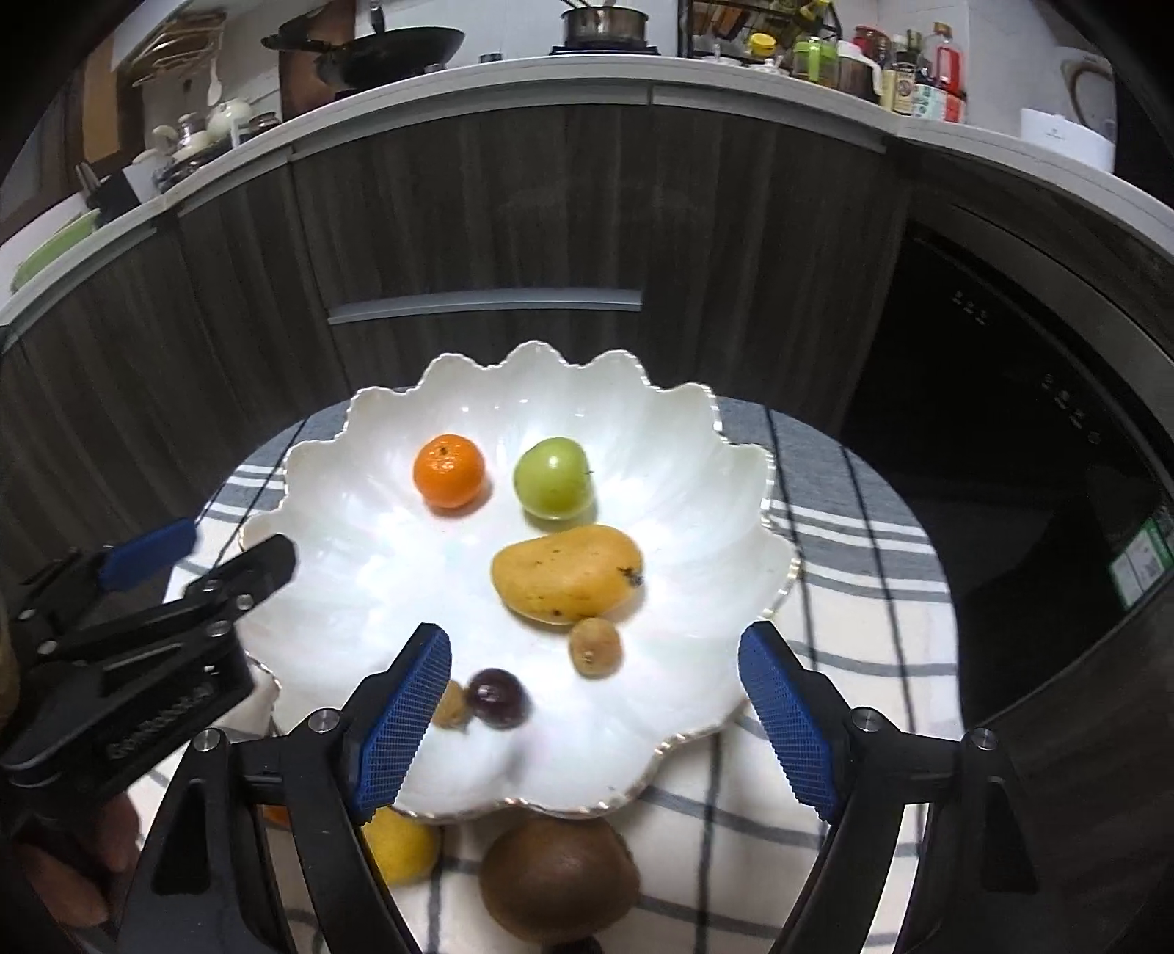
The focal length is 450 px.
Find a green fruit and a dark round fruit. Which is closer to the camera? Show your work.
Green fruit: pixel (552, 475), depth ≈ 24.7 cm
Dark round fruit: pixel (495, 693), depth ≈ 18.2 cm
Depths: 18.2 < 24.7
Closer to the camera: dark round fruit
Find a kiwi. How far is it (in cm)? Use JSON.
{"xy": [556, 879], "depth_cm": 11.7}
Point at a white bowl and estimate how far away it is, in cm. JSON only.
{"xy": [381, 564], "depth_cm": 25.7}
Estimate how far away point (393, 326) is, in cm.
72.3
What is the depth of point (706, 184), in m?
0.519
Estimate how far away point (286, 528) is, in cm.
21.9
